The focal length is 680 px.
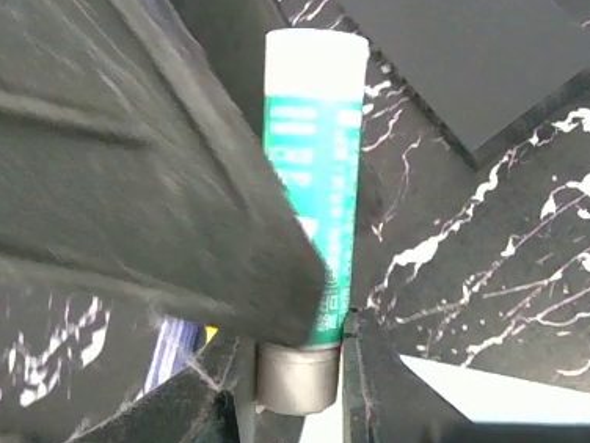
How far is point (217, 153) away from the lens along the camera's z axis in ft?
0.30

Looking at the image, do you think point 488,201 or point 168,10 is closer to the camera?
point 168,10

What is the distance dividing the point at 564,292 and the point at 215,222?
32.3cm

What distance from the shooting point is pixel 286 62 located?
126 millimetres

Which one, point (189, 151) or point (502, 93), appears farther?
point (502, 93)

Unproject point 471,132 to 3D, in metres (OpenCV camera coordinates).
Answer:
(0.105, -0.052, 0.399)

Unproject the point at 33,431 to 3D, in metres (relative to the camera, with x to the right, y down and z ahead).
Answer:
(-0.178, 0.143, 0.471)

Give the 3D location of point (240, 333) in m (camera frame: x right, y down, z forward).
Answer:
(-0.008, 0.017, 0.101)

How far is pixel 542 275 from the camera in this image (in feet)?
1.25

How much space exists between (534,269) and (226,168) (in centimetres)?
32.6

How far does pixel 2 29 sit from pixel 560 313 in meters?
0.34

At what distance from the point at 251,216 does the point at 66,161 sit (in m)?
0.03

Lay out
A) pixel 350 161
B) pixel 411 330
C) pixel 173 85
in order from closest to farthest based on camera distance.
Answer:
pixel 173 85
pixel 350 161
pixel 411 330

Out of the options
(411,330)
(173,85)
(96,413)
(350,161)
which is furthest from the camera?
(96,413)

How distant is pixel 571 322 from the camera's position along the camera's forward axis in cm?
36.4

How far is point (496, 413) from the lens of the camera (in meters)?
0.36

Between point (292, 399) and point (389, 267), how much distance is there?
0.29 meters

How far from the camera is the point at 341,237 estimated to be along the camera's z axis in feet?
0.43

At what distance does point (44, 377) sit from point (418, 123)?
0.31 m

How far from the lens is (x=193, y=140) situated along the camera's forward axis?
93mm

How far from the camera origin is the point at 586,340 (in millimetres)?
358

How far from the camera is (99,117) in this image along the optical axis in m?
0.09

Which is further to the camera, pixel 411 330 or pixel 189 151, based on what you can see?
pixel 411 330
